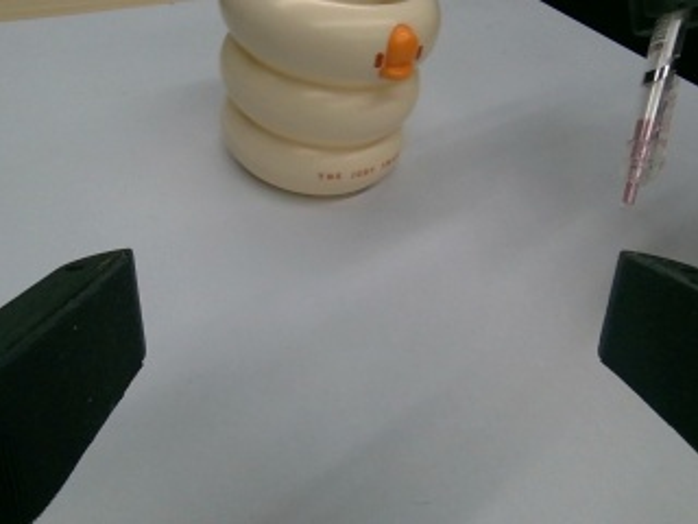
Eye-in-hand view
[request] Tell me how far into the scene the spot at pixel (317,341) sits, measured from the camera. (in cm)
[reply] 19.6
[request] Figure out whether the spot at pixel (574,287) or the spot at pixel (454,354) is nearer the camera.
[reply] spot at pixel (454,354)
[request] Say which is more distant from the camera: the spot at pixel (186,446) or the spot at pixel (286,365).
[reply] spot at pixel (286,365)
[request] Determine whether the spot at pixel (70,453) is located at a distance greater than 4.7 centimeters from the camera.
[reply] yes
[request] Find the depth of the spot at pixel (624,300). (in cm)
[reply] 8.8
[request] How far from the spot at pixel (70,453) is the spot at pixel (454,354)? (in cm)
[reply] 16.3
